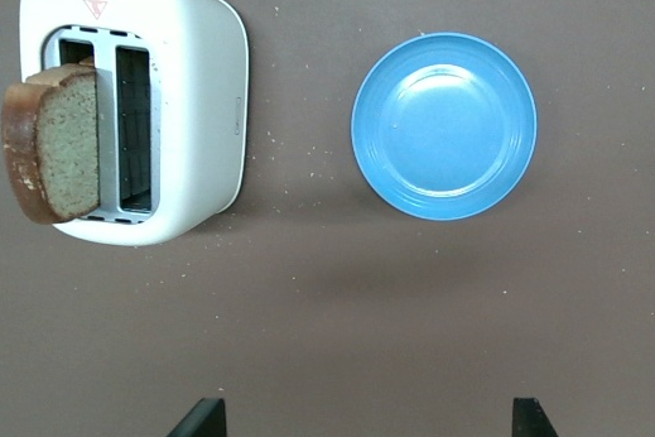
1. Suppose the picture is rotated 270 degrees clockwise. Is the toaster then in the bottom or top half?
bottom
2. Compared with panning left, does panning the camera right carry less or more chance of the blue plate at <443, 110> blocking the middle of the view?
more
